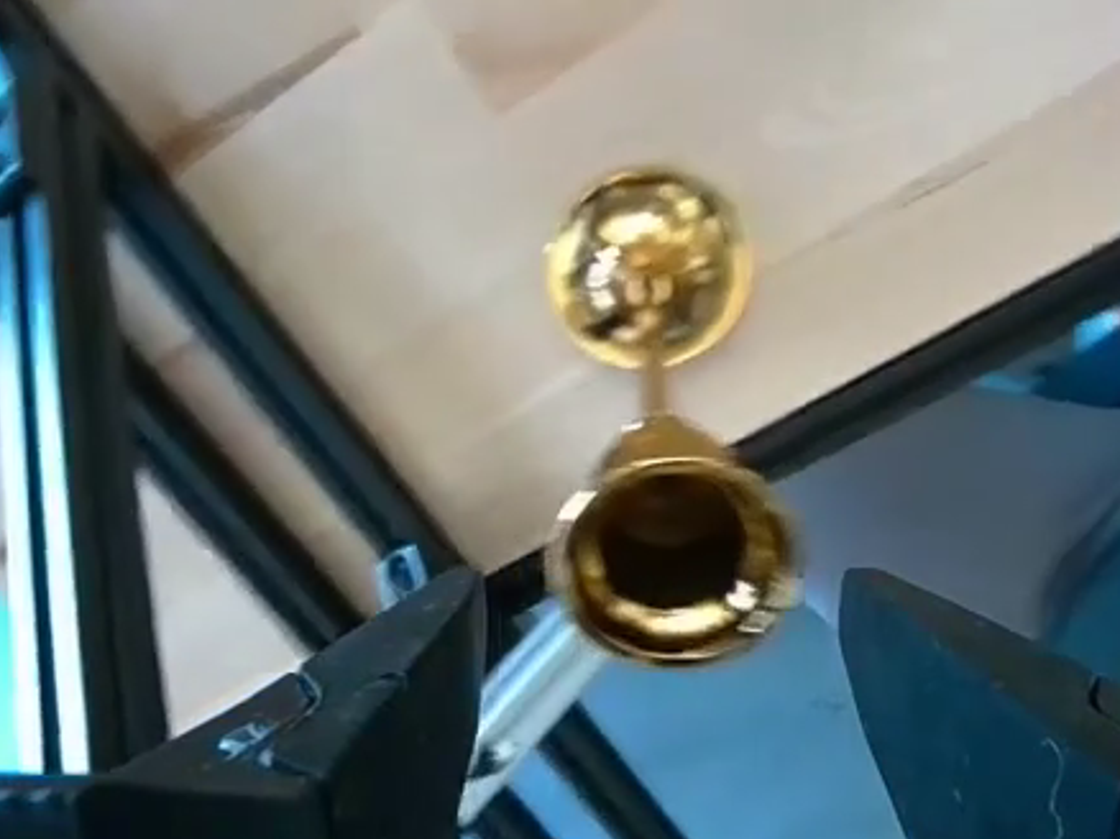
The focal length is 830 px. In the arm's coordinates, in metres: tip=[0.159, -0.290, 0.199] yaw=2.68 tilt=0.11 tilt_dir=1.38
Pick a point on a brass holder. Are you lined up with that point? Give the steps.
Brass holder: pixel (673, 543)
Spot straight below the gripper: (655, 569)
Error right in the image ≈ 0.003 m
Error up in the image ≈ 0.001 m
Image right, in the arm's axes = (cos(yaw), sin(yaw)) = (cos(2.68), sin(2.68)) = (-0.895, 0.445)
Image up, in the arm's axes = (-sin(yaw), cos(yaw)) = (-0.445, -0.895)
Move = error right × image right + error up × image up = 0.003 × (-0.895, 0.445) + 0.001 × (-0.445, -0.895) = (-0.003, 0.000) m
New position = tip + move = (0.159, -0.290) + (-0.003, 0.000) = (0.156, -0.290) m
Distance to move = √((-0.003)² + 0.000²) = 0.003 m
Lined up (within 0.02 m)? 0.003 < 0.02, so yes
